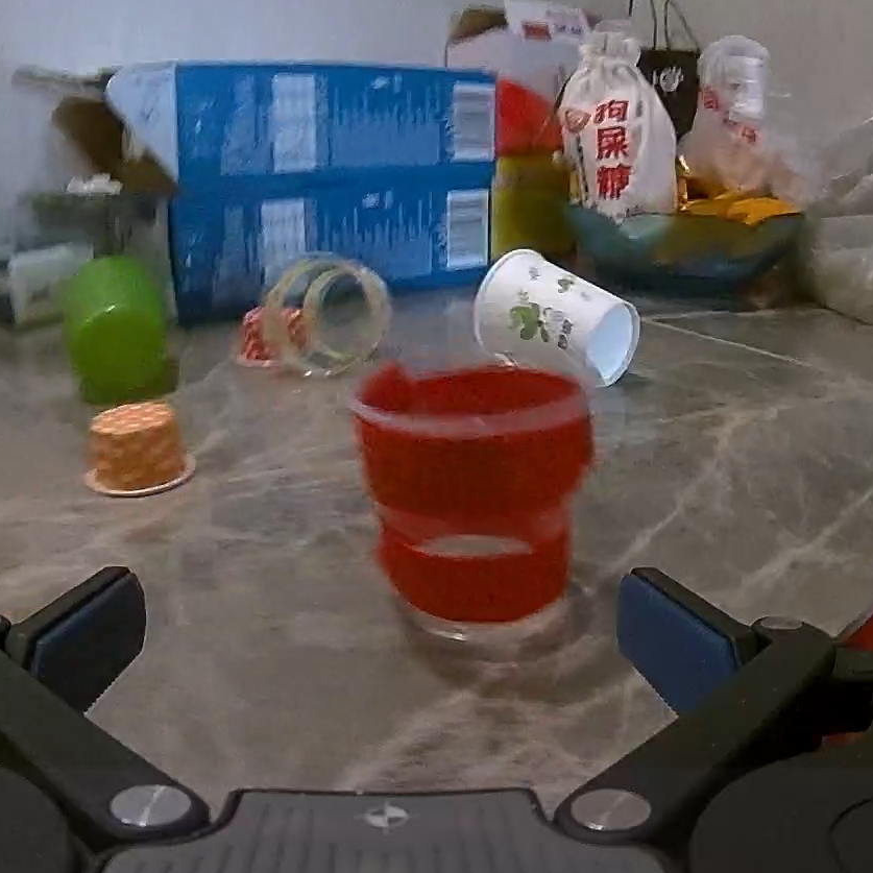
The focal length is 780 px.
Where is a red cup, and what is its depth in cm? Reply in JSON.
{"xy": [470, 493], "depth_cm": 19.4}
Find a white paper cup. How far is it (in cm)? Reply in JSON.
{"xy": [554, 313], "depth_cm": 41.7}
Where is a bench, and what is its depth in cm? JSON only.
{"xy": [745, 452], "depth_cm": 33.7}
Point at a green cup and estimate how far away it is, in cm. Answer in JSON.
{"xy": [116, 326], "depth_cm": 42.0}
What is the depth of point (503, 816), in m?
0.059
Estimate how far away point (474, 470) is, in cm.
19.1
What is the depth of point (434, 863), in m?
0.053
